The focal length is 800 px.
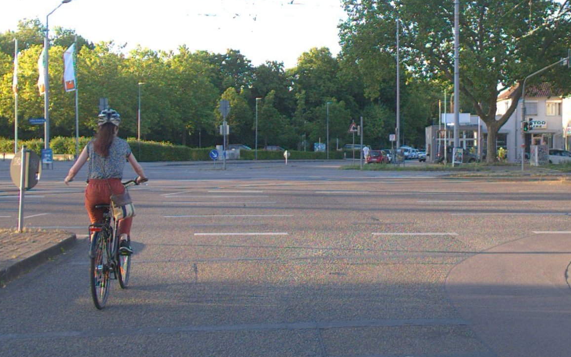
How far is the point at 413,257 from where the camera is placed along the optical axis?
11.1 m

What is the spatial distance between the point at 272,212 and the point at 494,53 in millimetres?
37983

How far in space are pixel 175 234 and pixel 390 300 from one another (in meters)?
6.12

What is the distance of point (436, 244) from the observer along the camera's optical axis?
12.3 metres

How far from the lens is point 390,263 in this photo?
10.6 m

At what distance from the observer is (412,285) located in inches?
346

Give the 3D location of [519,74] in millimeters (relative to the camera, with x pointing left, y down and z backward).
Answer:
(-14978, -6349, -50042)

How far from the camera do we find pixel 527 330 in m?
6.75

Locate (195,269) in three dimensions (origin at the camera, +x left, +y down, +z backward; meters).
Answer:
(1.09, 1.06, -9.81)

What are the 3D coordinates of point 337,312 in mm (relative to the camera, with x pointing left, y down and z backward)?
(-485, 1176, -7356)

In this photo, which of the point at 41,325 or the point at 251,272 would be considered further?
the point at 251,272

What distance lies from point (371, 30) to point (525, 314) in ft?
156

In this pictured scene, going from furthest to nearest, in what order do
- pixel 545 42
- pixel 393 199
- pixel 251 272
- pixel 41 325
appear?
pixel 545 42, pixel 393 199, pixel 251 272, pixel 41 325

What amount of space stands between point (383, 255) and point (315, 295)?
10.6 feet

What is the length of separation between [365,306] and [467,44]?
51.7 meters

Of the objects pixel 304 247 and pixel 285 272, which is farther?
pixel 304 247

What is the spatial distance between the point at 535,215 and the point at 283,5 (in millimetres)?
13109

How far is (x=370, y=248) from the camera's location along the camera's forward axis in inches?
466

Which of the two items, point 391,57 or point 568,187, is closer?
point 568,187

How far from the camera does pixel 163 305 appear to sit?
763cm

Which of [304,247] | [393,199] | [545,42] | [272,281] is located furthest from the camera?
[545,42]

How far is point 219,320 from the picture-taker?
7.02 metres

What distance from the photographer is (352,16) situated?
58.1 metres
